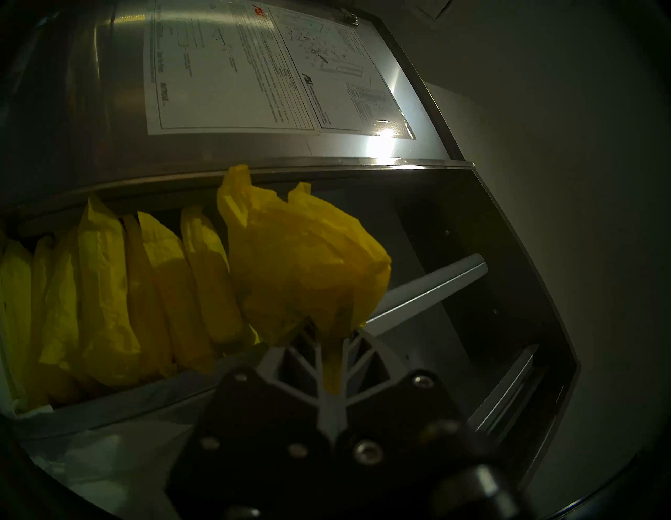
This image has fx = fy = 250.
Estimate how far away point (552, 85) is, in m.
0.88
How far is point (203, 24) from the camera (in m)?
0.19
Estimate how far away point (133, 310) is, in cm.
10.6
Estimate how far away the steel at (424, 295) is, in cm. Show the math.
True span: about 2.5 cm
Edges: (416, 279), (430, 306)
Span in pixels = sqrt((430 - 416)^2 + (306 - 279)^2) = 30 px
Distance = focal length * true span / span in pixels = 250 * 2.5 / 30 = 20.8 cm
